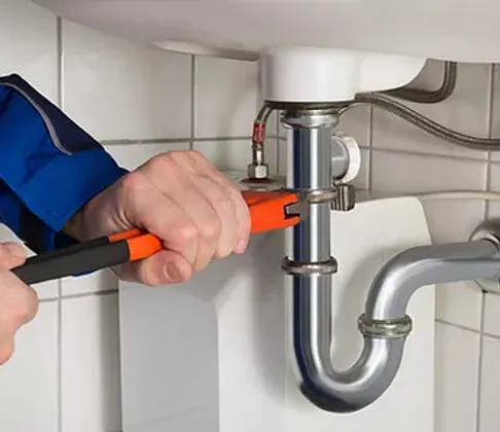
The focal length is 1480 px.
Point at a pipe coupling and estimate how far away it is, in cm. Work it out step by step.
Location: (385, 327)
Edges: (358, 327), (412, 327)
Apparent size = 412 - 358 = 54 px
Real size: about 4.2 cm
Depth = focal length * real size / apparent size = 1480 * 4.2 / 54 = 115.1 cm
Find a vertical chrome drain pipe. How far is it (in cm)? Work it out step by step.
Location: (319, 280)
Edges: (298, 111), (348, 411)
Apparent size = sqrt((348 - 298)^2 + (411 - 111)^2) = 304 px
Real size: about 23.7 cm
Depth = focal length * real size / apparent size = 1480 * 23.7 / 304 = 115.4 cm
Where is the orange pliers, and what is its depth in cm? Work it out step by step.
Location: (150, 244)
Edges: (16, 275), (305, 203)
Apparent size = sqrt((305 - 16)^2 + (275 - 203)^2) = 298 px
Real size: about 19.4 cm
Depth = focal length * real size / apparent size = 1480 * 19.4 / 298 = 96.3 cm
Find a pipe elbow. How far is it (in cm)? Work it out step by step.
Location: (352, 379)
Edges: (300, 390), (400, 361)
Apparent size = sqrt((400 - 300)^2 + (390 - 361)^2) = 104 px
Real size: about 8.2 cm
Depth = focal length * real size / apparent size = 1480 * 8.2 / 104 = 116.7 cm
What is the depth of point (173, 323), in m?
1.271
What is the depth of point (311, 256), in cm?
114.0
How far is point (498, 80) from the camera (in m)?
1.217
